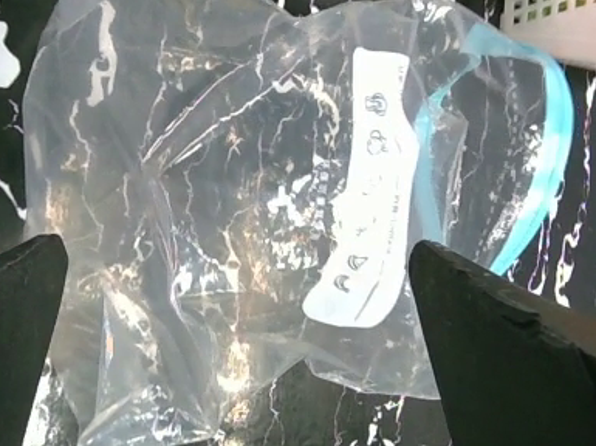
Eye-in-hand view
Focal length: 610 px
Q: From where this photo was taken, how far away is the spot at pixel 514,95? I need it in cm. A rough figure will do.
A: 28 centimeters from the camera.
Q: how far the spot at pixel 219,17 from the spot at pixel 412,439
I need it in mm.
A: Looks like 318 millimeters.
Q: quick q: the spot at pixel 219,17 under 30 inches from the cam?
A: yep
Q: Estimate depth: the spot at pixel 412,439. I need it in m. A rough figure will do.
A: Looks like 0.45 meters.
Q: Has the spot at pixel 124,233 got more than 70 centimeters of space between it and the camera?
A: nope
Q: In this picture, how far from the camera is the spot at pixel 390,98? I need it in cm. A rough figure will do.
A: It's 24 centimeters away.
